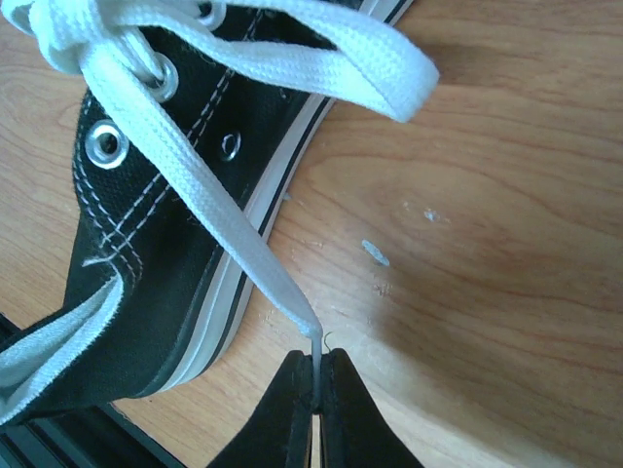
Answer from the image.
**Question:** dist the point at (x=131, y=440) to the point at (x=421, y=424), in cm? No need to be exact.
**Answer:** Around 14 cm

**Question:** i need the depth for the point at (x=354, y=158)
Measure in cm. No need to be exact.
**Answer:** Around 12 cm

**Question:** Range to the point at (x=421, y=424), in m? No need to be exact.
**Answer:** Around 0.11 m

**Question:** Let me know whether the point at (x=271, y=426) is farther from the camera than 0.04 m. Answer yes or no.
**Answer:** Yes

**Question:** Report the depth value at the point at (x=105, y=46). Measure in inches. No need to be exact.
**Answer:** Around 3 in

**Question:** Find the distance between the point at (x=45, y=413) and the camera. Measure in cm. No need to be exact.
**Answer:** Around 10 cm

